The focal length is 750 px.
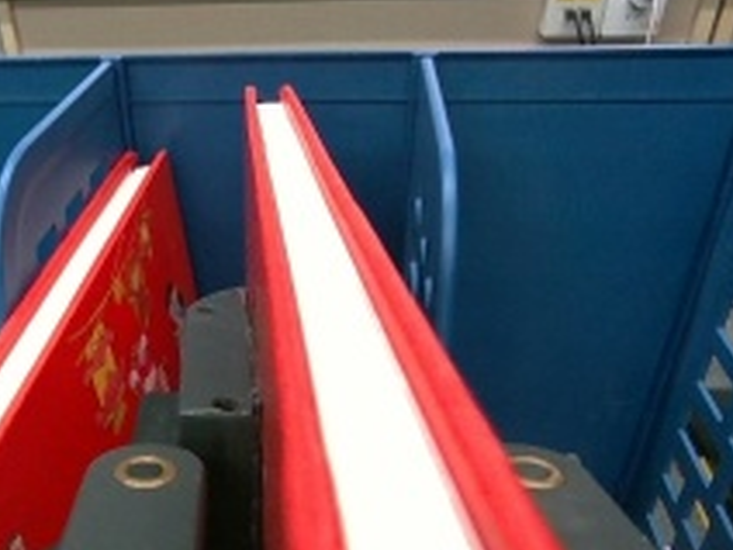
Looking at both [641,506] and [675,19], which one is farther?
[675,19]

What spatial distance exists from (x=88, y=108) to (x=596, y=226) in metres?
0.141

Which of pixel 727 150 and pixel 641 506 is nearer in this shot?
pixel 727 150

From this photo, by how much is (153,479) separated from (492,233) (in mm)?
166

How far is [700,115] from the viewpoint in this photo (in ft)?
0.683

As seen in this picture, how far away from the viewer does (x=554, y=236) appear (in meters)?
0.225

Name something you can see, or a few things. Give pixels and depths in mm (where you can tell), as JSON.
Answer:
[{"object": "red hardcover book", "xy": [344, 461]}, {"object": "blue plastic book rack", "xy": [606, 219], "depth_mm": 222}]

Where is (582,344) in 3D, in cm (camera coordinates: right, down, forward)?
(6.4, 2.1, 24.4)

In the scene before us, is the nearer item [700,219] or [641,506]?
[700,219]

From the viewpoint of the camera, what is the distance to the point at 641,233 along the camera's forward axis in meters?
0.224

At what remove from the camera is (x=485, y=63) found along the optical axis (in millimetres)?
200

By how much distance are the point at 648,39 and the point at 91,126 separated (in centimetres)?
125.6

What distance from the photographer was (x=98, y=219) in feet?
0.567

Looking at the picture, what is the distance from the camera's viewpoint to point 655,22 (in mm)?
1268

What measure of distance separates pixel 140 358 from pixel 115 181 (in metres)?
0.050

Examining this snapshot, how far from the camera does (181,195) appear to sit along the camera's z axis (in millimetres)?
216

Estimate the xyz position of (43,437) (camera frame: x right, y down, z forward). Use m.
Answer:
(-0.050, 0.025, 0.109)

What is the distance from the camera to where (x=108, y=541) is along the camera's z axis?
0.060 m
